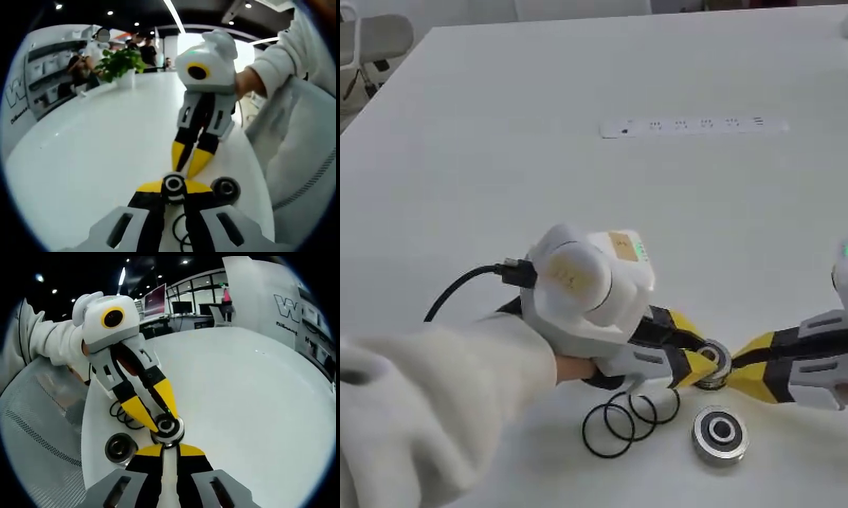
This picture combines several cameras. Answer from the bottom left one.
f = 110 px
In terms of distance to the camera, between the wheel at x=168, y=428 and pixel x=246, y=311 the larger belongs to pixel x=246, y=311.
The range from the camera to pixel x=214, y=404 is 16.3 cm.
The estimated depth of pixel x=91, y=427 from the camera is 15.5 cm.
